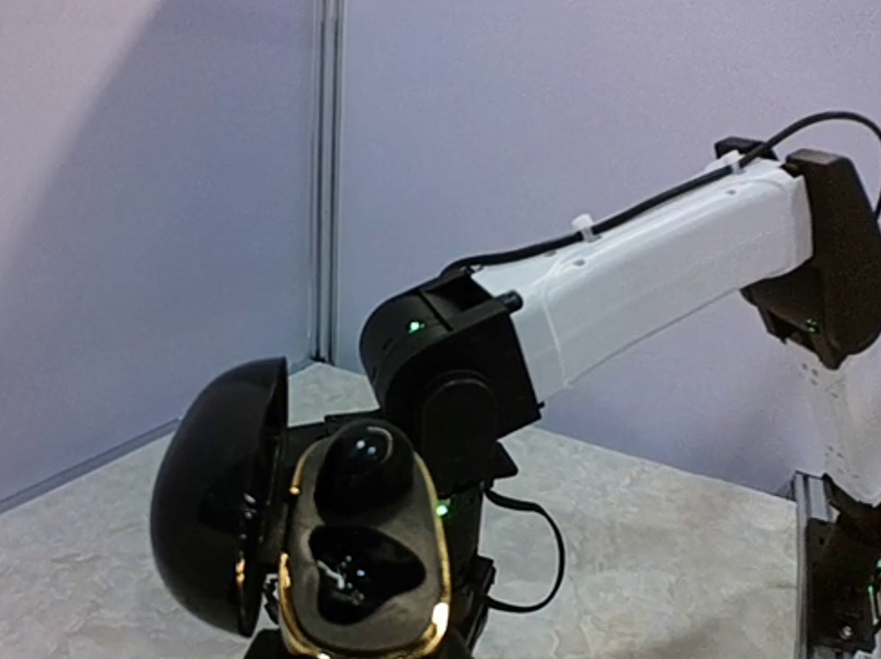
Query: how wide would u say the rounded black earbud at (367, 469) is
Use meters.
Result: 0.014 m
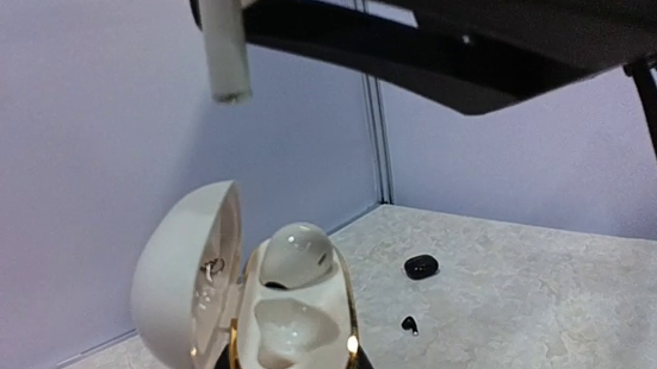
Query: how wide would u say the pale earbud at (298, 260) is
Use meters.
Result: 0.014 m
